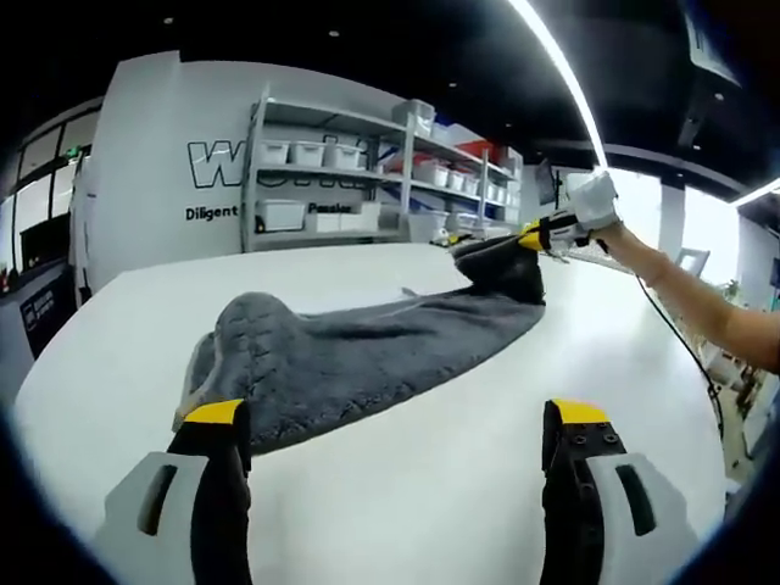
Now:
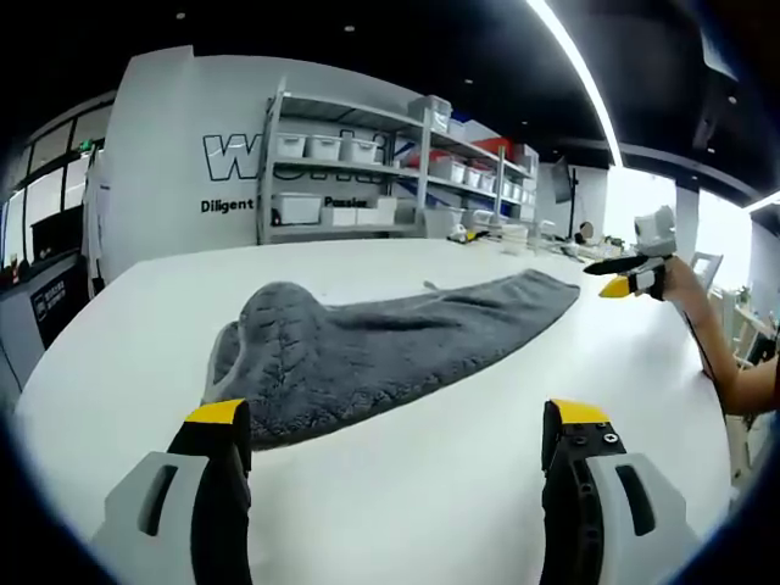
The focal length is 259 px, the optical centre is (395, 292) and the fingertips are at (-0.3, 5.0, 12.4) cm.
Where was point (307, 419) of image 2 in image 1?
[276, 430]
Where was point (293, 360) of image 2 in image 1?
[262, 370]
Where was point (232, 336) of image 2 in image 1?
[208, 347]
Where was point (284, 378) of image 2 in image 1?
[254, 389]
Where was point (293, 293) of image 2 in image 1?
[265, 304]
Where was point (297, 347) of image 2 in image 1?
[268, 358]
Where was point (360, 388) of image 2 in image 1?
[329, 398]
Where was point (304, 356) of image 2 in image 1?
[274, 366]
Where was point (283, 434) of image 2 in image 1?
[254, 444]
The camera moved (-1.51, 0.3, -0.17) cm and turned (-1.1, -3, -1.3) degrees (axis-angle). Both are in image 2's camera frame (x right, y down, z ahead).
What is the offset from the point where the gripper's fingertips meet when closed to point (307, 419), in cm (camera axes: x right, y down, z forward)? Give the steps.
Match in image 1: (276, 430)
Lens distortion: too large to triangulate
Depth by eye ~ 14.6 cm
Right of the camera ~ -5.6 cm
Down from the camera ~ 8.2 cm
Offset = (right, down, depth) - fingertips = (-5.6, 8.2, 14.6) - (-0.3, 5.0, 12.4) = (-5.3, 3.2, 2.2) cm
Between the fingers? no
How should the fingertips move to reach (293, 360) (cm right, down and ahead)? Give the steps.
Match in image 1: (262, 370)
Lens distortion: too large to triangulate
Depth by eye ~ 17.7 cm
Right of the camera ~ -7.6 cm
Down from the camera ~ 5.0 cm
Offset = (right, down, depth) - fingertips = (-7.6, 5.0, 17.7) - (-0.3, 5.0, 12.4) = (-7.3, 0.0, 5.3) cm
Between the fingers? no
